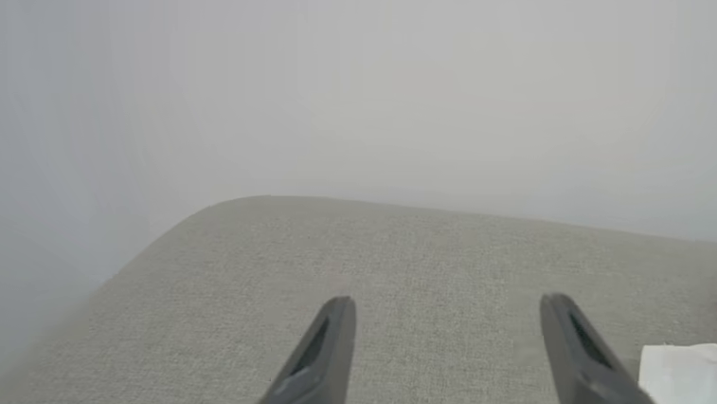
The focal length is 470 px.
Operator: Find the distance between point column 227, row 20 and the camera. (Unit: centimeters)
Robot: That's 62.0 centimeters.
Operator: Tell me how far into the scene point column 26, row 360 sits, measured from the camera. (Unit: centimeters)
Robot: Estimated at 32.8 centimeters.
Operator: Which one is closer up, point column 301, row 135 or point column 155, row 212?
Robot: That would be point column 301, row 135.
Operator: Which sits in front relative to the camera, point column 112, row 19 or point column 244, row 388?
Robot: Point column 244, row 388, it seems.
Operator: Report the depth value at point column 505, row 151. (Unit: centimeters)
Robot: Depth: 60.0 centimeters.
